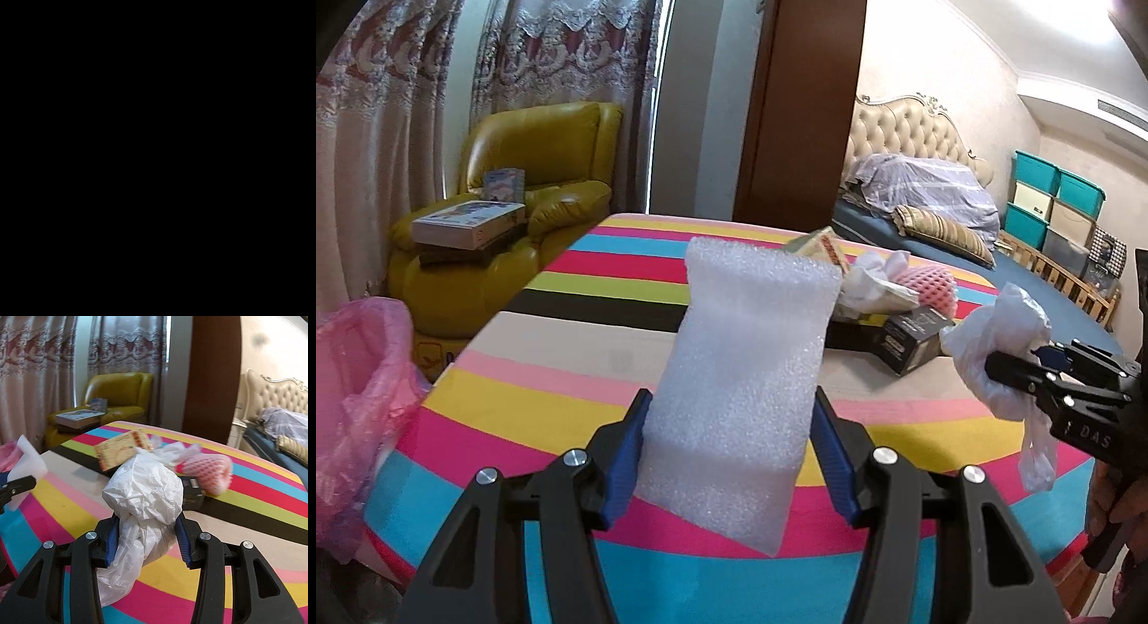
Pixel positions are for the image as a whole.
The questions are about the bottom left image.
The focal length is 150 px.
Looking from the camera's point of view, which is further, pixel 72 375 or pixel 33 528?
pixel 72 375

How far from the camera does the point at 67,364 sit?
43.80 inches

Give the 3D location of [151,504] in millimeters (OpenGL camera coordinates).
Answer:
(-2, -22, -92)

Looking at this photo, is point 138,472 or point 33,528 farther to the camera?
point 33,528

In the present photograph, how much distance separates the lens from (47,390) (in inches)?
42.02

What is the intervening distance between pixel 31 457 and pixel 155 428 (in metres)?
0.45

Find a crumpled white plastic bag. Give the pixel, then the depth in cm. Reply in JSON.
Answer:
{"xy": [144, 491], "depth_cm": 9.3}

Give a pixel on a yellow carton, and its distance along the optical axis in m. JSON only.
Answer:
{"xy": [120, 453], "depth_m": 0.255}

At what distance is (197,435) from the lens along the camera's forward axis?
76.3 cm

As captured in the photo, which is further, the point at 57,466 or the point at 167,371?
the point at 167,371

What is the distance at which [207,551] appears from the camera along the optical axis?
6.3 cm

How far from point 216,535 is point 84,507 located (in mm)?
207

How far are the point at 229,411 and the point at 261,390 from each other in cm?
136.6

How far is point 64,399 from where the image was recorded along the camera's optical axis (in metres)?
1.33

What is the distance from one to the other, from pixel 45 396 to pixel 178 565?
174.3 cm

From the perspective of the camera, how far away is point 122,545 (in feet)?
0.28

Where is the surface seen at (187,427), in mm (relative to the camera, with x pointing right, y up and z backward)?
(180, 226, -751)

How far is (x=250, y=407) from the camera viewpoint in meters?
1.47

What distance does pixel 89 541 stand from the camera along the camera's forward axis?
0.225 feet
